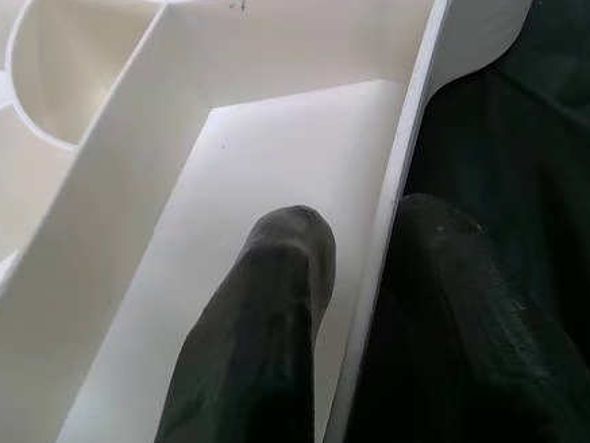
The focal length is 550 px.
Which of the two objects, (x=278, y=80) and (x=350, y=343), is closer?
(x=350, y=343)

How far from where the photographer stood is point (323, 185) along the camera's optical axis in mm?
135

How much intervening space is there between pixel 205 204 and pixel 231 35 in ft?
0.142

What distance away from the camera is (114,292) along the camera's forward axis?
0.130 metres

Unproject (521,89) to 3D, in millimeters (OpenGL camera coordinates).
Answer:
(55, 32, -131)

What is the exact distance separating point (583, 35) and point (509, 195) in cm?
5.3

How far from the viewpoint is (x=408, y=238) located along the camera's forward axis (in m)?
0.079

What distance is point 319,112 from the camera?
0.146m

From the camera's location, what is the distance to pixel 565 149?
123mm

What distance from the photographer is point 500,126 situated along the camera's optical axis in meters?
0.129

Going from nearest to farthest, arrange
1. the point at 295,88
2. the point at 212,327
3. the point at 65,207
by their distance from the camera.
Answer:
the point at 212,327 → the point at 65,207 → the point at 295,88

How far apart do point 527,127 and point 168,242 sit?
91 millimetres

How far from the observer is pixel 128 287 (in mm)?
134

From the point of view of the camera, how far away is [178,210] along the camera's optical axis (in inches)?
5.59

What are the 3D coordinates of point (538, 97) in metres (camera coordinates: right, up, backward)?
(0.059, 0.030, -0.130)

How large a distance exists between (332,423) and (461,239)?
0.030 metres

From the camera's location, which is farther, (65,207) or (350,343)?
(65,207)

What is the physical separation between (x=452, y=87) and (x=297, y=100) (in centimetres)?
4.2

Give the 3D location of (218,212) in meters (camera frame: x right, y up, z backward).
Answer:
(-0.019, 0.002, -0.139)

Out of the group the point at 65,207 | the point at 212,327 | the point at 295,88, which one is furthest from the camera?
the point at 295,88

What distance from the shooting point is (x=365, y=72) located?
14.2 centimetres

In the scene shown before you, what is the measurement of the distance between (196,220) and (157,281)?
0.018m

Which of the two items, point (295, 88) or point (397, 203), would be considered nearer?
point (397, 203)
